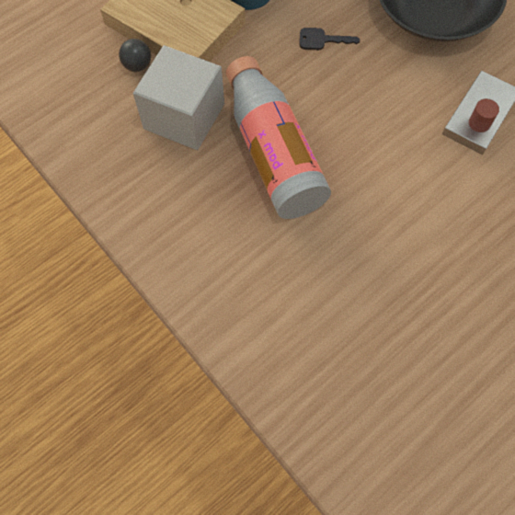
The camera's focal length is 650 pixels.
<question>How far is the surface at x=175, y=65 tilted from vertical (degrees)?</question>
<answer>90 degrees</answer>
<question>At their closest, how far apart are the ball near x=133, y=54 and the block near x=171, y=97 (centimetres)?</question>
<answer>2.5 cm</answer>
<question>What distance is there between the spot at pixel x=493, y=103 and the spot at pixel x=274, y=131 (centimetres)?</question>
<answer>19.2 cm</answer>
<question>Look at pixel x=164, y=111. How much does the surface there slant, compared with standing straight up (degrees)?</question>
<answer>0 degrees</answer>
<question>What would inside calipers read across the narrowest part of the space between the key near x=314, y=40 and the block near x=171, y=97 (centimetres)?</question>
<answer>9.6 cm</answer>
